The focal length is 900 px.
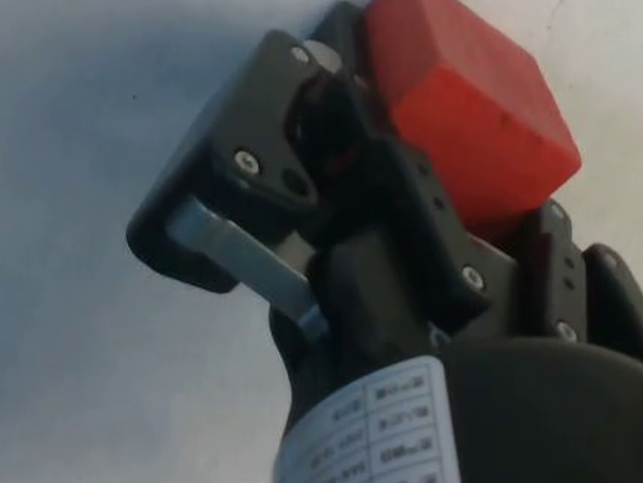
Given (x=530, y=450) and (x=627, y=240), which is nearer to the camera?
(x=530, y=450)

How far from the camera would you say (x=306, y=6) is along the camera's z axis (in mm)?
241

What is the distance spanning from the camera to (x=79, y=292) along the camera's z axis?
0.986ft

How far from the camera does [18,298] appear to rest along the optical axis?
30.0 cm

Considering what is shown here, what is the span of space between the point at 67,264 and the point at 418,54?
0.142 meters

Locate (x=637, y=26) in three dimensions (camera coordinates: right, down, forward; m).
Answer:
(0.088, -0.060, 0.257)

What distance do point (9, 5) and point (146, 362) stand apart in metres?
0.143

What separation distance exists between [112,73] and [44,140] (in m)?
0.031

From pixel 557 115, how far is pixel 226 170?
0.410 ft

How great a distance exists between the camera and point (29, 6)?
0.232m

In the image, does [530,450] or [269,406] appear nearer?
[530,450]

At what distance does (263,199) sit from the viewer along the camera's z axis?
146mm

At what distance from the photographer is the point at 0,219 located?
277 mm

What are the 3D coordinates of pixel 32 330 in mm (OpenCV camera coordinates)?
(-99, 30, 310)

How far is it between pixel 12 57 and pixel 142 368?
13.1 centimetres

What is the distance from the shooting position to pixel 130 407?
0.343 metres

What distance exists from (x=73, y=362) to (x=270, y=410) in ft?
0.257

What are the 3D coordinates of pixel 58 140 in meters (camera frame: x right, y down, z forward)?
(-0.076, -0.029, 0.260)

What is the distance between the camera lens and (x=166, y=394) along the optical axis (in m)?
0.340

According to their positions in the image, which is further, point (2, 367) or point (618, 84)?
point (2, 367)

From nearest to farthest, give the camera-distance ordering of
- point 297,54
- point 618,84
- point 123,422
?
point 297,54 < point 618,84 < point 123,422

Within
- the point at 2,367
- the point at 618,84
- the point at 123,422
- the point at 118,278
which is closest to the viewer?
the point at 618,84

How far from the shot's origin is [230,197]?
14.5cm
